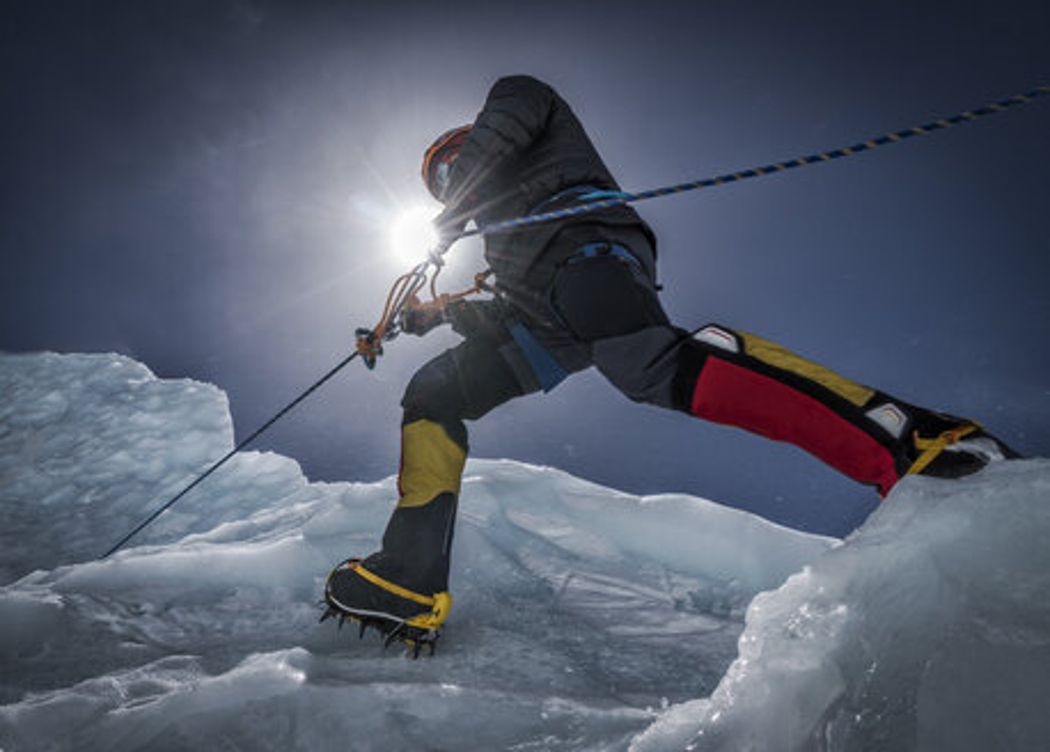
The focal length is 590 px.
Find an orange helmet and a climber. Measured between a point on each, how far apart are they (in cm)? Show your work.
Orange helmet: at (441, 161), depth ~ 174.4 cm
Climber: at (601, 331), depth ~ 122.7 cm
Difference in the image plane ~ 68.2 cm
Depth difference = 174.4 - 122.7 = 51.7 cm
Total distance = sqrt(difference in the image plane**2 + depth difference**2) = sqrt(68.2**2 + 51.7**2) = 85.6 cm
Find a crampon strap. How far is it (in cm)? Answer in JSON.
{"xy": [397, 590], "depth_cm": 125.8}
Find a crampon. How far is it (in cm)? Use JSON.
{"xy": [386, 622], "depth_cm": 125.5}
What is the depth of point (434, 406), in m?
1.492
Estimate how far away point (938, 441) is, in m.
0.902
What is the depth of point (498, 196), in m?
1.515
